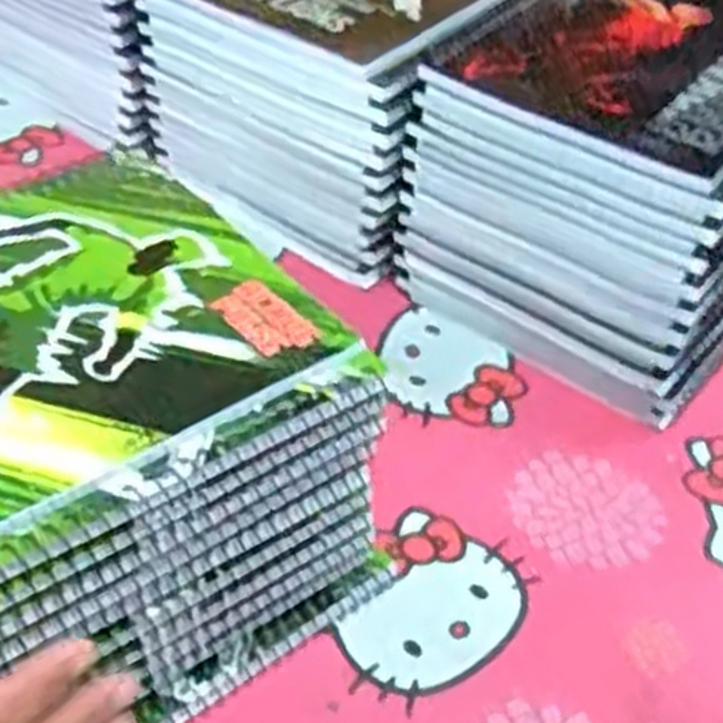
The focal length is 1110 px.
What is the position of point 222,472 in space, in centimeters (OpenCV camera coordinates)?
(-4.3, 3.5, 34.7)

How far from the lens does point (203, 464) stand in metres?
0.343

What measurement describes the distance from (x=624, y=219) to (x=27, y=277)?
0.819ft

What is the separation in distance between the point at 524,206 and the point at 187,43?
0.198 meters

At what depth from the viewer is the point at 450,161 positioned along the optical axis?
0.525m

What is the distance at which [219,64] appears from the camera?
0.569 m

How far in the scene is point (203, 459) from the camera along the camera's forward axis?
343mm

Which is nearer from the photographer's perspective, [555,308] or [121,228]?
[121,228]

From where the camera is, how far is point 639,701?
405mm

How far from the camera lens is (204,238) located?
41.6cm

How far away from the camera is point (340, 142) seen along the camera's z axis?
1.777 feet

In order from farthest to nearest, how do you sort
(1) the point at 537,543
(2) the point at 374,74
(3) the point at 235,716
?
(2) the point at 374,74
(1) the point at 537,543
(3) the point at 235,716

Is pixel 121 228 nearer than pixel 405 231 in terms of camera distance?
Yes

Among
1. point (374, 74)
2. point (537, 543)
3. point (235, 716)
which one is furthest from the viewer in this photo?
point (374, 74)

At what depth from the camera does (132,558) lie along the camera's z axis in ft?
1.131

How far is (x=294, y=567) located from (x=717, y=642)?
6.72 inches

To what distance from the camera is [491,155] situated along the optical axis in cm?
51.0

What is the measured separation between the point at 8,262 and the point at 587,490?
0.257 metres

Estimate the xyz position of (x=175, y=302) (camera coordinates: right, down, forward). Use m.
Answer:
(-0.064, -0.020, 0.389)

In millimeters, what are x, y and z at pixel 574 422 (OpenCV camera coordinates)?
(100, 28, 514)

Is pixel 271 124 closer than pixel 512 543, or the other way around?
pixel 512 543

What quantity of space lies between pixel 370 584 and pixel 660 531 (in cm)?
13.1

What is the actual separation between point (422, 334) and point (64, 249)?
0.204m
